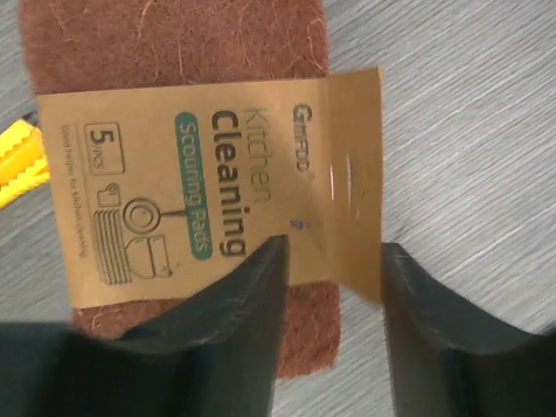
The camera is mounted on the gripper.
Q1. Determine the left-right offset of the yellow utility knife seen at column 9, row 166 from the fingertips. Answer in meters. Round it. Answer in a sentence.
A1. The lateral offset of the yellow utility knife seen at column 9, row 166 from the gripper fingertips is 0.14 m to the left.

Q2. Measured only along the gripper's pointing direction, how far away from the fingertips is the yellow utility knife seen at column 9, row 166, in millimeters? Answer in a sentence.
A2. The gripper's remaining advance to be level with the yellow utility knife seen at column 9, row 166 is 55 mm.

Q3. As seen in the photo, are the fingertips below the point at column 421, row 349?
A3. No.

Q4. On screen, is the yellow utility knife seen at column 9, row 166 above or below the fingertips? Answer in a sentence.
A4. In the photo, the yellow utility knife seen at column 9, row 166 is above the fingertips.

